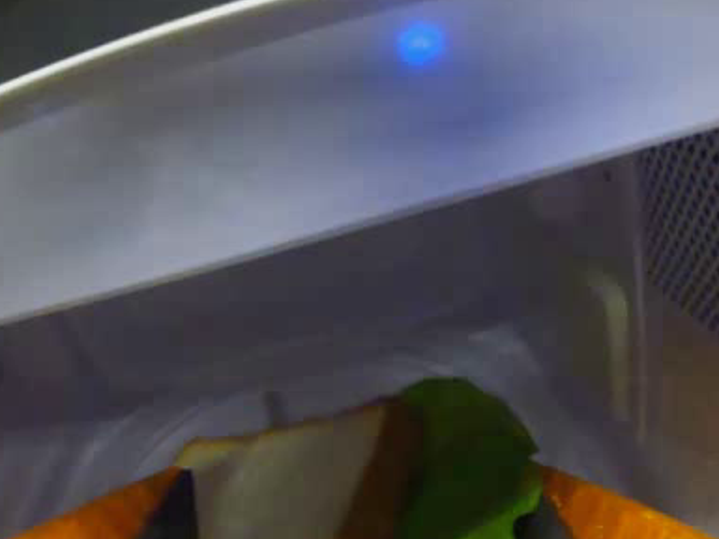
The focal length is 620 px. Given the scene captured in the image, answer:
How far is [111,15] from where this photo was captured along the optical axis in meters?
0.353

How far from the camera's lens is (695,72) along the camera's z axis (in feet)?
0.218

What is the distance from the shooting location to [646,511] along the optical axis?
0.380 ft

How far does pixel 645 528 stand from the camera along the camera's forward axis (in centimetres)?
10.9

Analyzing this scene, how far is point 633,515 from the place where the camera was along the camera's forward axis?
4.52 inches
